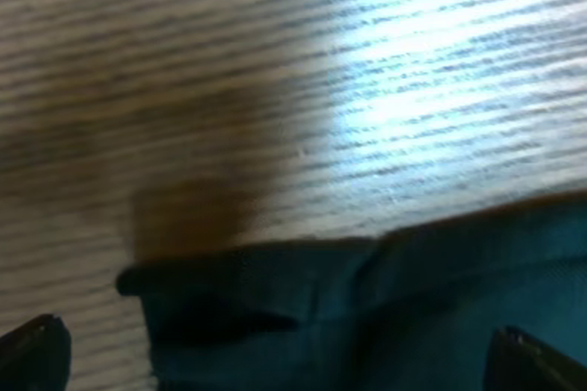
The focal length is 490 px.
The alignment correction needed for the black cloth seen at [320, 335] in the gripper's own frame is 0.01 m right and 0.02 m down.
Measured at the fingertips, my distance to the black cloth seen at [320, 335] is 0.03 m.
